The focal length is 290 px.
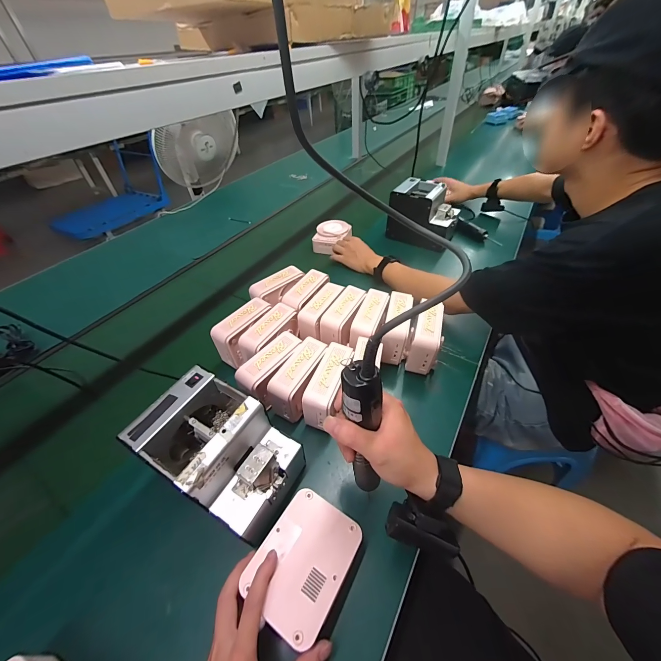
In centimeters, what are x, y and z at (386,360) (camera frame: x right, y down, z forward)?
(11.1, 5.9, 57.2)

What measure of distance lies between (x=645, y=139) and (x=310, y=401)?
1.945 feet

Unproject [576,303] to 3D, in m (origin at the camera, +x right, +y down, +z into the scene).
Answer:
(0.491, -0.055, 0.578)

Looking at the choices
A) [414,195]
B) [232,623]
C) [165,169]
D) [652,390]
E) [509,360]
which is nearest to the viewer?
[232,623]

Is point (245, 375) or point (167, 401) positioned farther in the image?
point (245, 375)

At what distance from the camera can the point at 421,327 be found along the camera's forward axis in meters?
0.521

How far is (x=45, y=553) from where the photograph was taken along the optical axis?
0.377m

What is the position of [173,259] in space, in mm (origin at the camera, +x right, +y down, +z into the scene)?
(-593, -269, 1096)

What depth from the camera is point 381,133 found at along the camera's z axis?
1464mm

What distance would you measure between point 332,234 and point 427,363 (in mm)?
531

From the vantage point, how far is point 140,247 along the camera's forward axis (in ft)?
3.314

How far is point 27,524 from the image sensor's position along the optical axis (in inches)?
17.28

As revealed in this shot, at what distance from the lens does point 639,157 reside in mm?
412

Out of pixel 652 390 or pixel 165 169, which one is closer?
pixel 652 390

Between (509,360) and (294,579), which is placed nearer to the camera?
(294,579)

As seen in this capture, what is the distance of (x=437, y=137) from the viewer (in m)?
1.302

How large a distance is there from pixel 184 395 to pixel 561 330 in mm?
733

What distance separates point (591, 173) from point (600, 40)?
0.553ft

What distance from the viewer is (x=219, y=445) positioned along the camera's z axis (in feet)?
1.111

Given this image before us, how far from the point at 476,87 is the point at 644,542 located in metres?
2.600

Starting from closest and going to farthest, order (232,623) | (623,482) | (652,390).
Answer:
(232,623) → (652,390) → (623,482)

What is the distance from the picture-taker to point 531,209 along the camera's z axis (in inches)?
39.55

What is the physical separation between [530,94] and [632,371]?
527 millimetres
